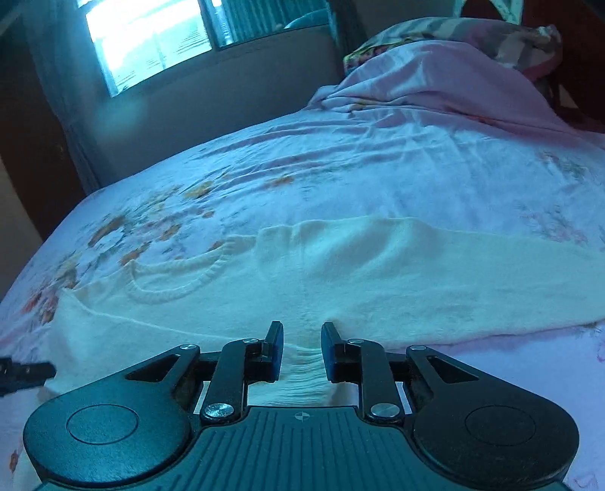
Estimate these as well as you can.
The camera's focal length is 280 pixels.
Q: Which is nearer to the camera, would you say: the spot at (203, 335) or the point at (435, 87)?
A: The spot at (203, 335).
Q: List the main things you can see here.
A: Bed, floral sheet, white long-sleeved top, pillow, window, curtains, gripper
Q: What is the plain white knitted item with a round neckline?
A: A long-sleeved top
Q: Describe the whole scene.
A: A black gripper is held over a bed in a bedroom, with a white long-sleeved top spread out in front of it. The bed has a pale sheet with a floral pattern, and a patterned pillow lies toward the back. A bright window with curtains is in the wall behind.
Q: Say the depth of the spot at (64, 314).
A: ~29.8 cm.
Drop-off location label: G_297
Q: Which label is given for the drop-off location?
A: G_297
